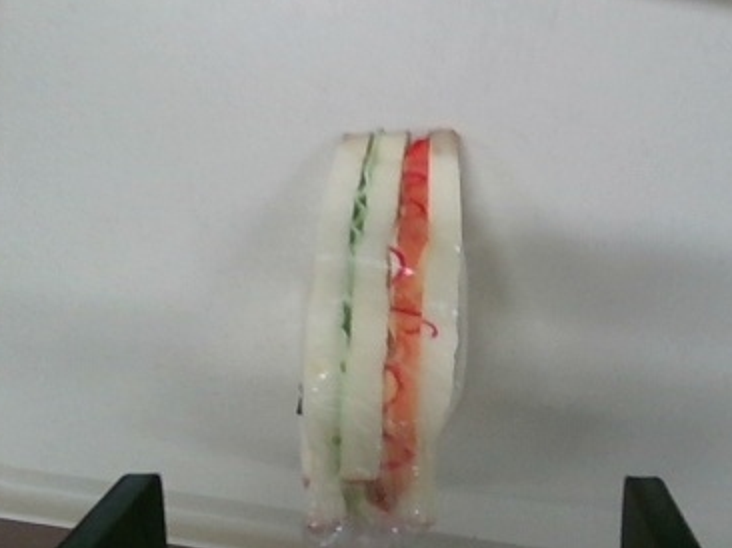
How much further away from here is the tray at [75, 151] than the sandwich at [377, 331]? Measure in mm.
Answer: 61
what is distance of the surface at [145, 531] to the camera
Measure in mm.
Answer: 149
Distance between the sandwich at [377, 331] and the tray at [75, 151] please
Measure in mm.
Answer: 151
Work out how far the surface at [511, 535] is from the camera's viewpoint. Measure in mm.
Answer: 345
